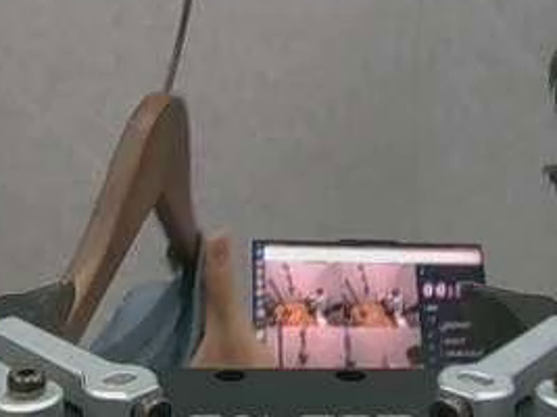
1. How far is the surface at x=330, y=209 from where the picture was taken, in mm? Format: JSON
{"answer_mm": 1390}
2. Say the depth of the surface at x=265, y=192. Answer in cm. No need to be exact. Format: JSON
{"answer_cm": 137}
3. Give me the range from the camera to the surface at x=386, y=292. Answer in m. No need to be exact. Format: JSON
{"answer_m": 1.22}
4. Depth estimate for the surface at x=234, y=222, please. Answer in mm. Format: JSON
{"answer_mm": 1366}
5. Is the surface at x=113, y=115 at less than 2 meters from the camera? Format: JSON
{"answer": true}
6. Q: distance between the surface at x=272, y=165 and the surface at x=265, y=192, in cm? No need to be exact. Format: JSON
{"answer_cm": 5}
